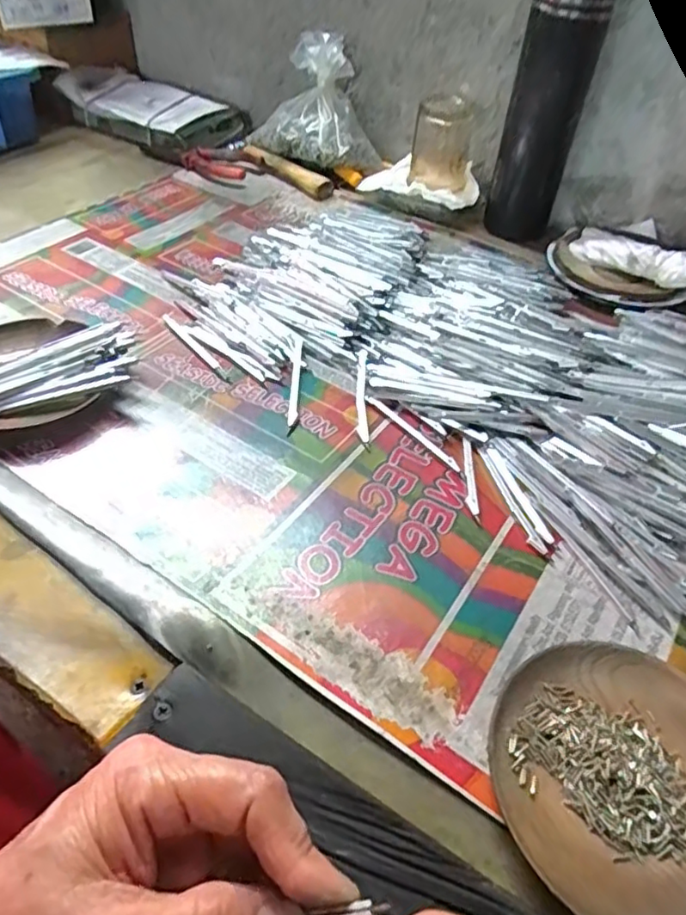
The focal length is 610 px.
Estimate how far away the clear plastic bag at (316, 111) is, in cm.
66.0
